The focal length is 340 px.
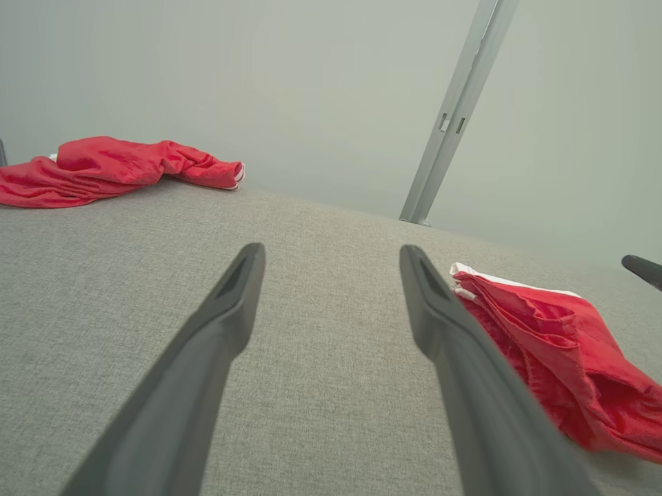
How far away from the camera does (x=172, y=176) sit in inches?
17.89

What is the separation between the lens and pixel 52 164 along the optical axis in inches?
13.48

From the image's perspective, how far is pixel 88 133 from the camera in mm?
717

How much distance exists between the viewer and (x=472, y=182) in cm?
80.5

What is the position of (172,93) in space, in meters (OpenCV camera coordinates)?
(-0.332, -0.326, 0.682)

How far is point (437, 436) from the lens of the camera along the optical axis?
22.5 cm

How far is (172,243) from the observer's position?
1.051ft

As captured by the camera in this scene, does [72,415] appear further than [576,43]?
No

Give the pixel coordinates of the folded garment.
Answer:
(570, 364)

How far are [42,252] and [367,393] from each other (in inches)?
11.47

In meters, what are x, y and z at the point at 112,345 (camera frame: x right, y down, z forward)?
(-0.147, 0.066, 0.221)

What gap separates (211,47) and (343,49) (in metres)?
0.26

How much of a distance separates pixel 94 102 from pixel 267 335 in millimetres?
734

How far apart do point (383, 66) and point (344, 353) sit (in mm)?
610

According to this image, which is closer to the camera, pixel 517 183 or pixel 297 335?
pixel 297 335

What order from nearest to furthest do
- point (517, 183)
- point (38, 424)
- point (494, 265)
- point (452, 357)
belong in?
point (452, 357) → point (38, 424) → point (494, 265) → point (517, 183)

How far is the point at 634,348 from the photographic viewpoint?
0.36 m

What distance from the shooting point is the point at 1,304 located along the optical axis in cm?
22.5
